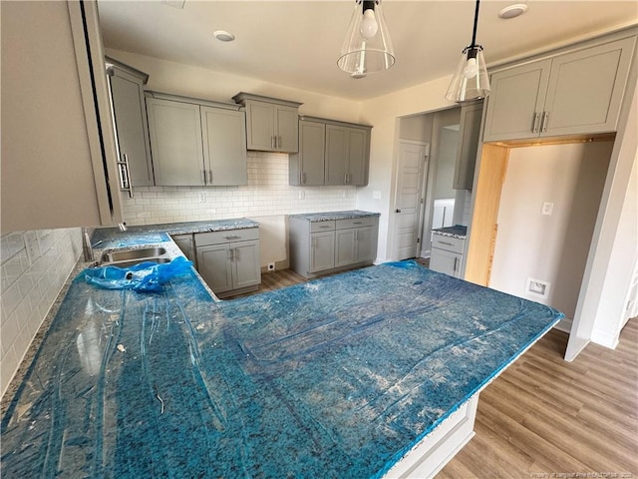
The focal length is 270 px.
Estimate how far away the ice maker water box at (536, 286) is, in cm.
297.7
